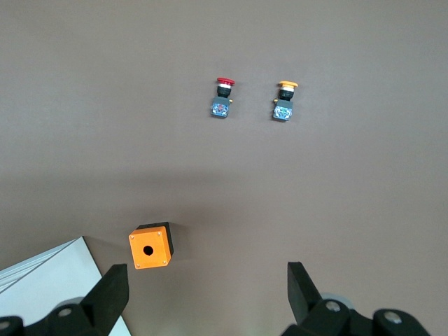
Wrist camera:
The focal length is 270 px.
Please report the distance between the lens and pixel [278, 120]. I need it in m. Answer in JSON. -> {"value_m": 0.583}
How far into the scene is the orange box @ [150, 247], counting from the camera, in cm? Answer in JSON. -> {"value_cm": 58.3}
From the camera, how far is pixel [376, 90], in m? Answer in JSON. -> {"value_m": 0.565}
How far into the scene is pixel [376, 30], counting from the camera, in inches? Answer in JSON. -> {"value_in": 21.6}
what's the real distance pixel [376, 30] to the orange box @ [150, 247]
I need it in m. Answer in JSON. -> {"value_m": 0.654}
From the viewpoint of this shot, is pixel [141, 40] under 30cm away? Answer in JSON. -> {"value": false}
